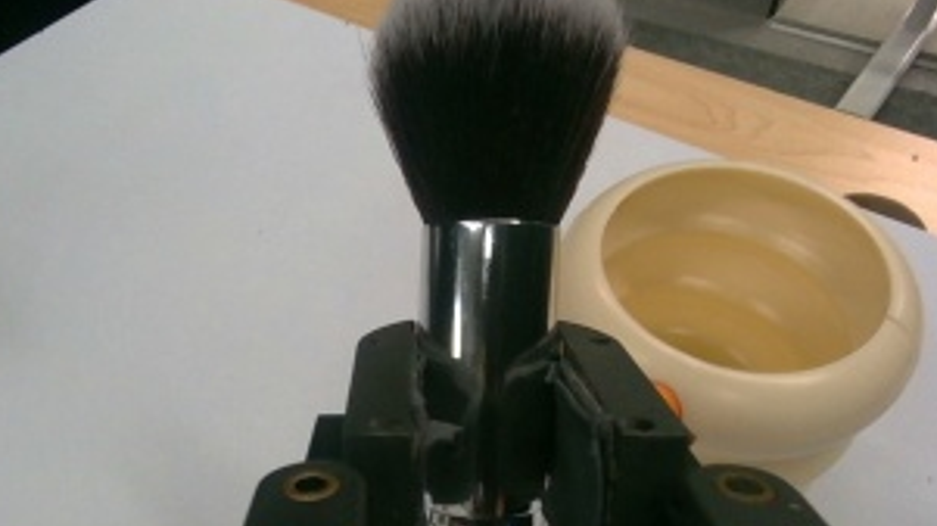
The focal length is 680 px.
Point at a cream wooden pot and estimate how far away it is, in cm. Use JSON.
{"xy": [729, 269], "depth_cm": 23.9}
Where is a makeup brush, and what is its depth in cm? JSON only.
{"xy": [496, 60], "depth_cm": 7.7}
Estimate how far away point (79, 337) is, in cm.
32.6
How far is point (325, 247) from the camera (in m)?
0.346
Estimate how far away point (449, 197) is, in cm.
8.2
